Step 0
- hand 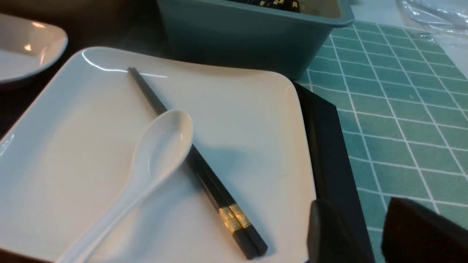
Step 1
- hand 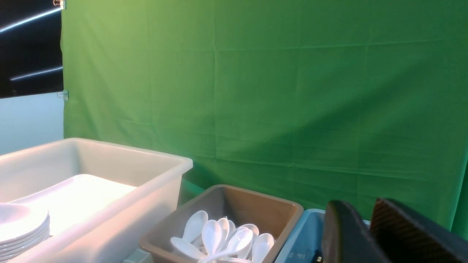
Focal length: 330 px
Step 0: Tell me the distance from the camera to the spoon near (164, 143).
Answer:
~28.2 centimeters
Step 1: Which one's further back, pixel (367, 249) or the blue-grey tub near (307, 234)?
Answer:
the blue-grey tub near (307, 234)
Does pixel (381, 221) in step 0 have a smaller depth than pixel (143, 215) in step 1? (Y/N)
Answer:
Y
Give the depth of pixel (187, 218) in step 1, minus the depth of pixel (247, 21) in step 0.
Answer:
31.2 centimeters
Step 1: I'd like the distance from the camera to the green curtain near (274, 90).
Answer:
~70.6 centimeters
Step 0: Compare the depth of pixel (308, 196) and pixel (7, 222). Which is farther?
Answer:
pixel (308, 196)
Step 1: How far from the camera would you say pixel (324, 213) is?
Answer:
~69.7 centimeters
